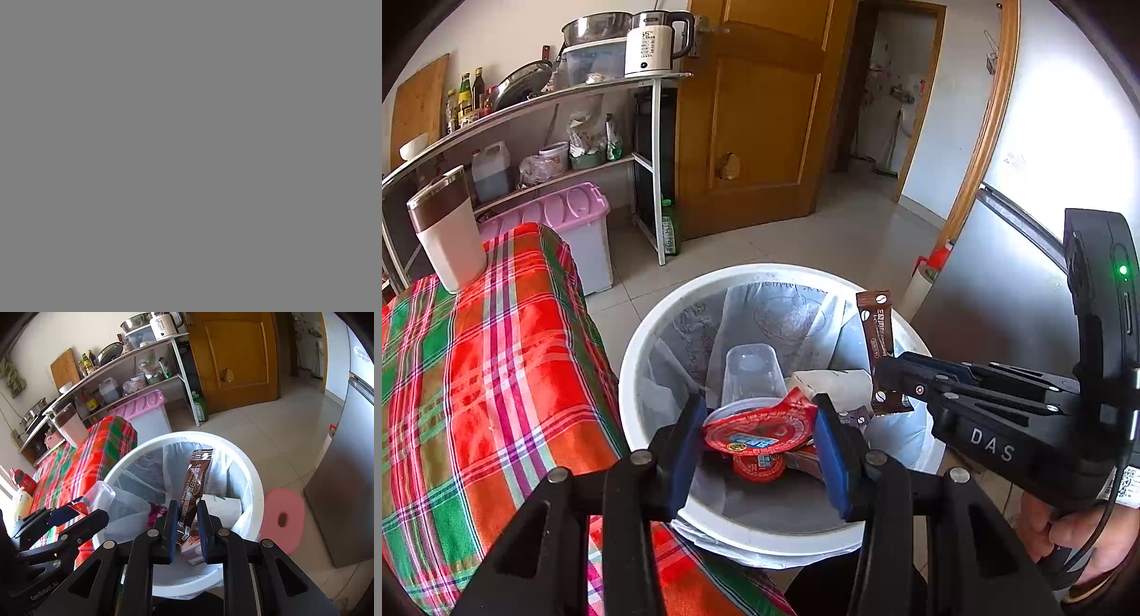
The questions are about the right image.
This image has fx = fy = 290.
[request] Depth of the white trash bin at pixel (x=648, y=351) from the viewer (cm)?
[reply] Estimated at 20.1 cm.
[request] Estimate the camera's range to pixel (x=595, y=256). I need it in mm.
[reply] Close to 825 mm.
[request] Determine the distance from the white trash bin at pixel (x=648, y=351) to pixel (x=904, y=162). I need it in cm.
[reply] That's roughly 250.1 cm.
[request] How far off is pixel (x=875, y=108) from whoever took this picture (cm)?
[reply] I'd estimate 227.0 cm.
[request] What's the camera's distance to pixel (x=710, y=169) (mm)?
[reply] It's roughly 1056 mm from the lens.
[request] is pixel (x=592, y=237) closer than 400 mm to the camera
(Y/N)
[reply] N.
